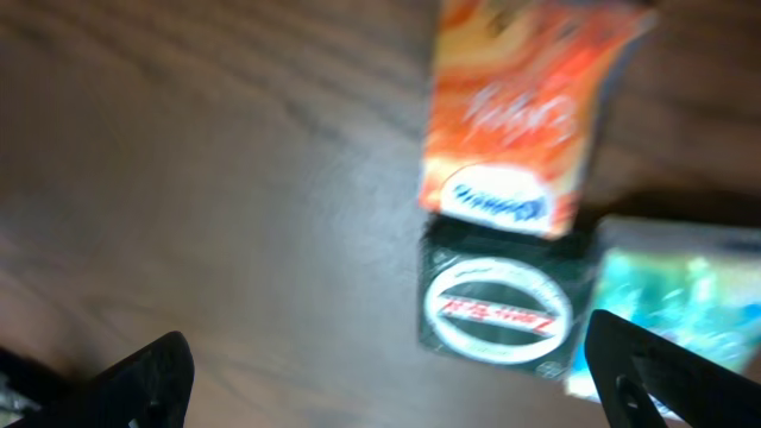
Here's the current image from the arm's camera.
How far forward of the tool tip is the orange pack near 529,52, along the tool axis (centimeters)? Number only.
4.1

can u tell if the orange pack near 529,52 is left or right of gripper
right

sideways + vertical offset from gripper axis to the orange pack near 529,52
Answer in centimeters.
4.1 to the right; 6.7 up

